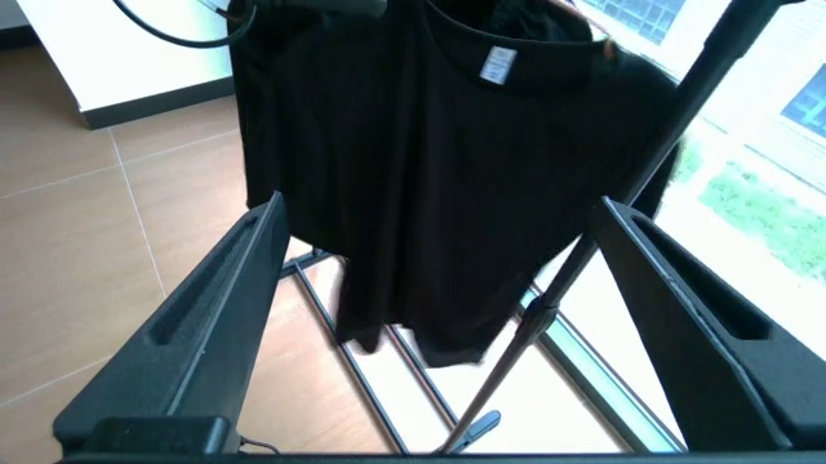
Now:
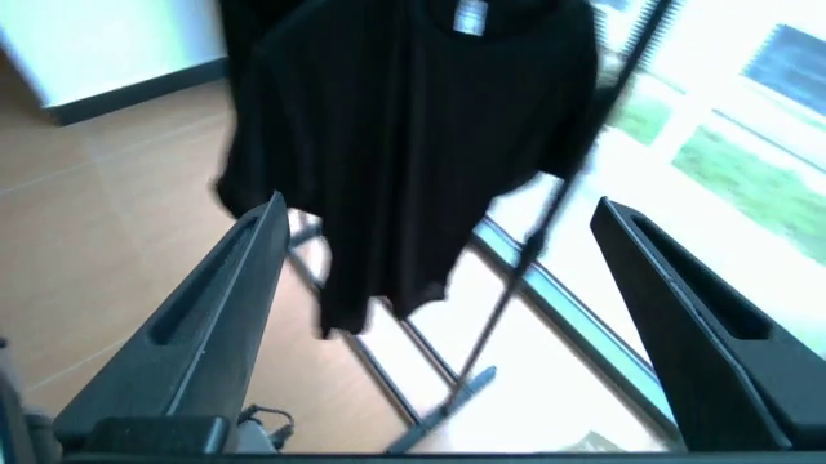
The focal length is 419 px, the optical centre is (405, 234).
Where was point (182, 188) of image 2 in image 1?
[198, 199]
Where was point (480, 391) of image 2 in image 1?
[480, 436]
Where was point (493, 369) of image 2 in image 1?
[496, 414]
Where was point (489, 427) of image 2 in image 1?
out of view
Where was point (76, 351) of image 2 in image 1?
[76, 357]
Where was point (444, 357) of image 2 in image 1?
[446, 398]
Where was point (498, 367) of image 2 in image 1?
[503, 413]
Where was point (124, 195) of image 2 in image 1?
[141, 202]
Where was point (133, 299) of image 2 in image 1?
[137, 309]
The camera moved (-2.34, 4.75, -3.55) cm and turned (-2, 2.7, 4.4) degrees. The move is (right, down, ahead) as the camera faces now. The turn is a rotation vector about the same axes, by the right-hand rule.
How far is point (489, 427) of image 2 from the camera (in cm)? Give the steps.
Same point in image 1: out of view, so can't triangulate
Depth ≈ 113.2 cm
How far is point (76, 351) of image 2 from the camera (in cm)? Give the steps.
Same point in image 1: (76, 357)
Lens distortion: small
With the camera's turn undone = (76, 357) rotated by (2, -2.7, -4.4) degrees = (57, 372)
Parallax in y = 372 - 351 = 21 px
Pixels from centre = 372 - 234 = 138 px
Depth = (focal length * move down - pixels from centre * move ahead) / parallax = (419 * 4.75 - 138 * (-3.55)) / 21 = (1990.25 - (-489.9)) / 21 = 2480.15 / 21 = 118.1 cm
